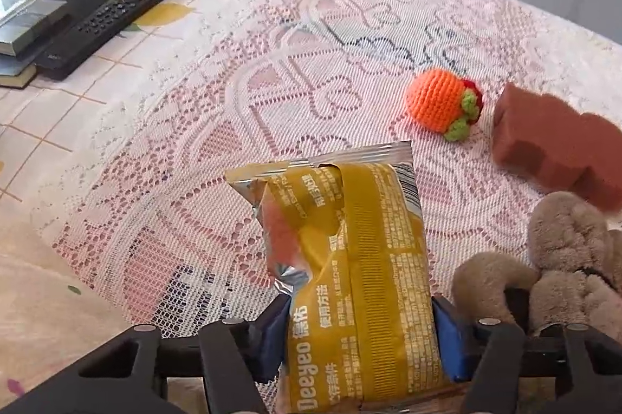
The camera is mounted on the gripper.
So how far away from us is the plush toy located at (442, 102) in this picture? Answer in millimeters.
247 millimeters
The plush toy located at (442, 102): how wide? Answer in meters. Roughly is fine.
0.05 meters
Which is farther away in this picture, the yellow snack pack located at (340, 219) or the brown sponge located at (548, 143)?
The brown sponge
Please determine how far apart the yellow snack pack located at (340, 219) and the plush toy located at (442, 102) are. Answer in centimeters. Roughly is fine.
14 centimeters
